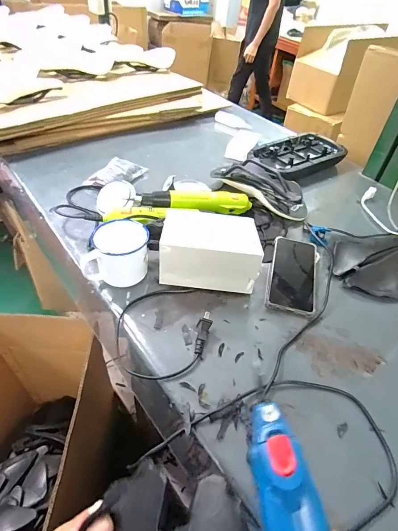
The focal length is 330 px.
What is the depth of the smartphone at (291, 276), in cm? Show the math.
Edges: (292, 239), (293, 313)
Physical size parallel to the image plane ~ 13.1 cm
Apparent size = sqrt((293 - 292)**2 + (313 - 239)**2) = 74 px
Distance = focal length * physical size / apparent size = 330 * 13.1 / 74 = 58.4 cm
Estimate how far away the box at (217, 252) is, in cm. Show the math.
Edges: (159, 252), (263, 252)
Physical size parallel to the image plane ~ 17.4 cm
Apparent size = 263 - 159 = 104 px
Distance = focal length * physical size / apparent size = 330 * 17.4 / 104 = 55.2 cm
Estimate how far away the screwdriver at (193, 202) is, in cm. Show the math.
Edges: (137, 196), (251, 206)
Physical size parallel to the image plane ~ 23.7 cm
Apparent size = sqrt((251 - 137)**2 + (206 - 196)**2) = 114 px
Distance = focal length * physical size / apparent size = 330 * 23.7 / 114 = 68.6 cm
